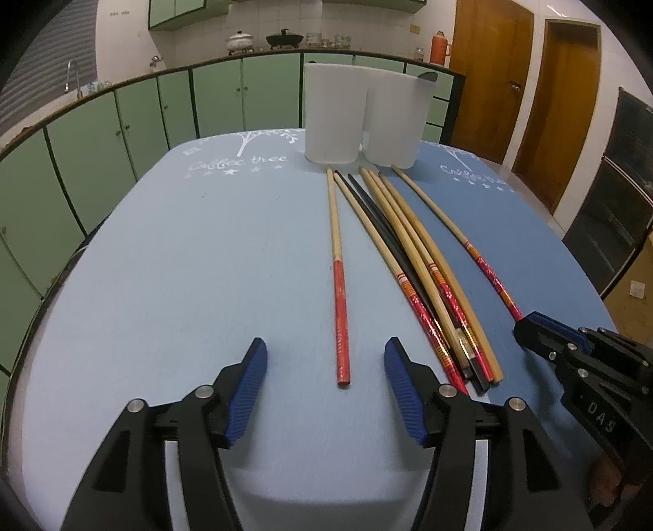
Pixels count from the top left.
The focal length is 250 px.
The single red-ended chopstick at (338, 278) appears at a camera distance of 151 mm.
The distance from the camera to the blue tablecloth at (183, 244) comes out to 172 mm.
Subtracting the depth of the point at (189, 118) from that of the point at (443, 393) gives -1460 mm.
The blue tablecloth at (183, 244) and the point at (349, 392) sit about 159 mm from each other.
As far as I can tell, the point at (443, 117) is 1465 mm from the camera.
